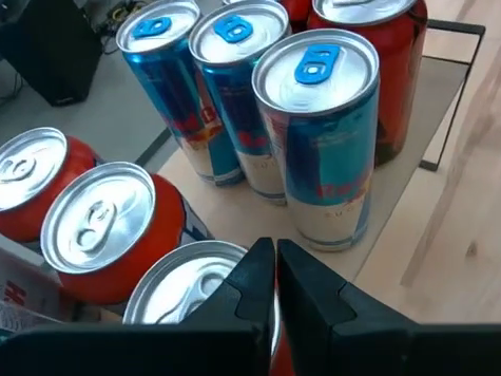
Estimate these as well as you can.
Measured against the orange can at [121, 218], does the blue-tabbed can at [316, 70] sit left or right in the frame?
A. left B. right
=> B
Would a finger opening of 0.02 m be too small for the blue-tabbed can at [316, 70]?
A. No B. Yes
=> B
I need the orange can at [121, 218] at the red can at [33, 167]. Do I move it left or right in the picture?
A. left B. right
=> A
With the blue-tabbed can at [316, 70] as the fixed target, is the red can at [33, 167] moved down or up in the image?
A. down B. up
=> B
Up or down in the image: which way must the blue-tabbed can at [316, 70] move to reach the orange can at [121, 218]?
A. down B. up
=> A
